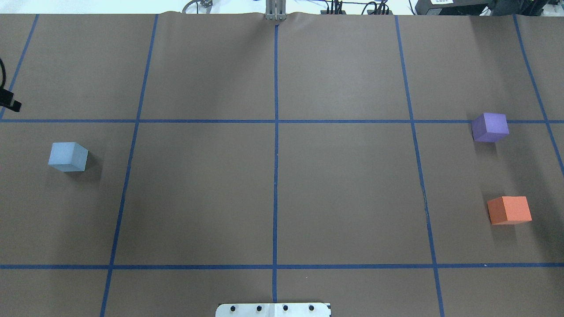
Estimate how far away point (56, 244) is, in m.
0.77
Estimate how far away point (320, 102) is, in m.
0.93
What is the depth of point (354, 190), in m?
0.83
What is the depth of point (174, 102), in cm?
92.3
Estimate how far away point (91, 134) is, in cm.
87.8
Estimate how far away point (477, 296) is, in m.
0.74
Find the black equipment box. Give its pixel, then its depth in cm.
(423, 7), 114.2 cm
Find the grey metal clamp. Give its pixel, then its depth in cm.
(207, 4), 117.5 cm
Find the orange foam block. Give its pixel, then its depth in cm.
(508, 210), 75.5 cm
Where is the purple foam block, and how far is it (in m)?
(486, 127), 0.836 m
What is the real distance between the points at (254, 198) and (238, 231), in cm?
9.5
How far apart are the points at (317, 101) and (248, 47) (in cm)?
29.0
